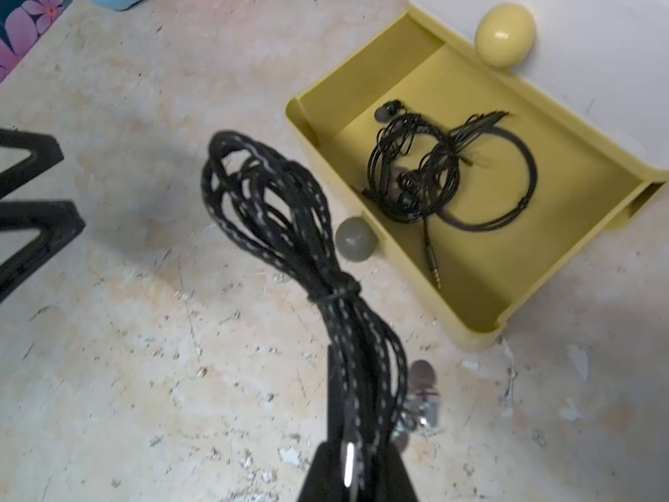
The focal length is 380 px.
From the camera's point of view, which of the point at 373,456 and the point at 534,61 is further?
the point at 534,61

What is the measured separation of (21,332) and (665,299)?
475mm

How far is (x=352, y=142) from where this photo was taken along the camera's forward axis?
12.31 inches

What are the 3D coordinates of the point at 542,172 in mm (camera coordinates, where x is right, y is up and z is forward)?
(147, 52, 266)

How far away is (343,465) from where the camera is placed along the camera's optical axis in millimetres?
80

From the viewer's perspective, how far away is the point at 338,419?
90 millimetres

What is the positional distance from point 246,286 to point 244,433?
9.5cm

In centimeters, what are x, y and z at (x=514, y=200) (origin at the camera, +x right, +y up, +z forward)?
(12.7, 3.3, 26.5)

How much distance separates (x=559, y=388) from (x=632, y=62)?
0.165m

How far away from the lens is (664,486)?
198mm

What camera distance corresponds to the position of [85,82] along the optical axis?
429 mm

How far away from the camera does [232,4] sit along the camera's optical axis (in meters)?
0.419

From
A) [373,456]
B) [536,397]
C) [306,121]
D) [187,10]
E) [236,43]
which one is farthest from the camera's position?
[187,10]

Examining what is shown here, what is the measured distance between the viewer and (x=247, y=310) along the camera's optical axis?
0.289 metres

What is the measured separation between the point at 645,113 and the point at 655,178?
0.038 metres

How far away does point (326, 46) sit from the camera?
364mm

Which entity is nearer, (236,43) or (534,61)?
(534,61)

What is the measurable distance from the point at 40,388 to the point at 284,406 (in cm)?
20.2

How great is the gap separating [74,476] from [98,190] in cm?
22.4

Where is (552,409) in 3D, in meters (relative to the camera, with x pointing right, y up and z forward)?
(0.128, -0.086, 0.222)

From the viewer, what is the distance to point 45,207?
169mm

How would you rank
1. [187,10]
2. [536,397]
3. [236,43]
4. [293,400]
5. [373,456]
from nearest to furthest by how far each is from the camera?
1. [373,456]
2. [536,397]
3. [293,400]
4. [236,43]
5. [187,10]
